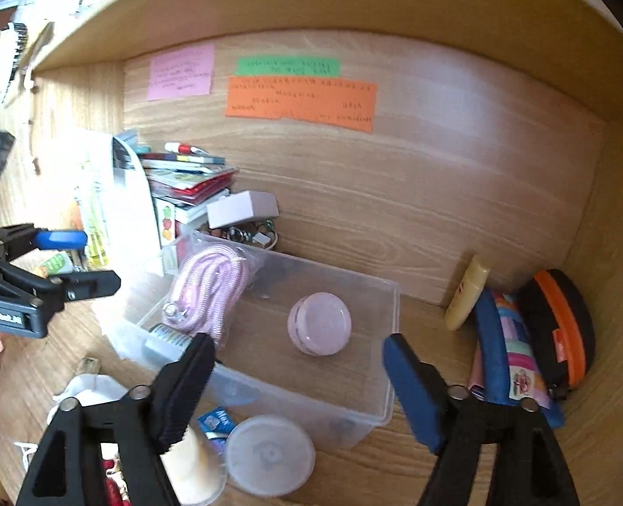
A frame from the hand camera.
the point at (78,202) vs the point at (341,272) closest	the point at (341,272)
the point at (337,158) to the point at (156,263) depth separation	67 millimeters
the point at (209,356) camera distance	95 millimeters
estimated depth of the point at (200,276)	282 millimeters
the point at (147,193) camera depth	285 millimeters
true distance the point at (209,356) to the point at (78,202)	451 millimeters
